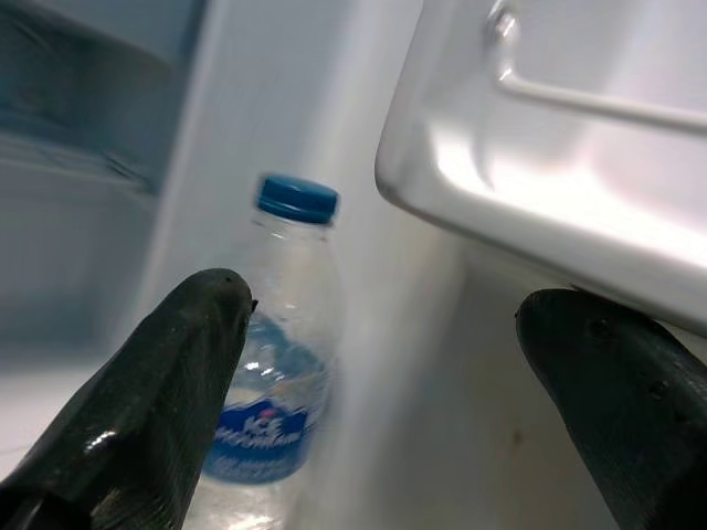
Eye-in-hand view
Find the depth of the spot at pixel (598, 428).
The camera is 7.5 cm from the spot at pixel (598, 428).

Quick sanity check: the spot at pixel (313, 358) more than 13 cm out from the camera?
yes

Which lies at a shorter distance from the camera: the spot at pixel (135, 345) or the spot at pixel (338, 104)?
The nearer one is the spot at pixel (135, 345).

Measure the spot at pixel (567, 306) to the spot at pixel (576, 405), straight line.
Best guess: 1.8 cm.

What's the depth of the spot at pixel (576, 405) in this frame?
About 8.1 cm.

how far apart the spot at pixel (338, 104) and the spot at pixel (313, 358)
I get 13.8 cm.

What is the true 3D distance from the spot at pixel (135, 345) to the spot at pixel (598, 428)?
Looks like 7.6 cm.

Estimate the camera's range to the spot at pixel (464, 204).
Looks like 8.6 cm.

